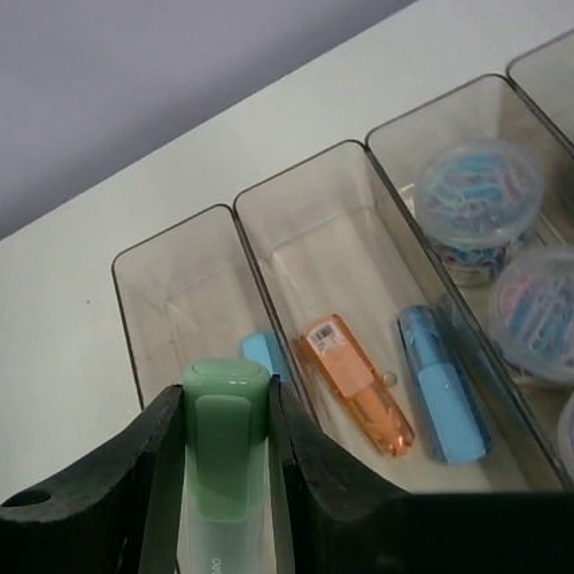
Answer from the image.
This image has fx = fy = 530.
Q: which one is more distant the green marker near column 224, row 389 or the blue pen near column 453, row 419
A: the blue pen
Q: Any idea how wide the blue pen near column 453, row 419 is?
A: 2.5 cm
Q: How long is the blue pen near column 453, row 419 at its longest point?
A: 8.3 cm
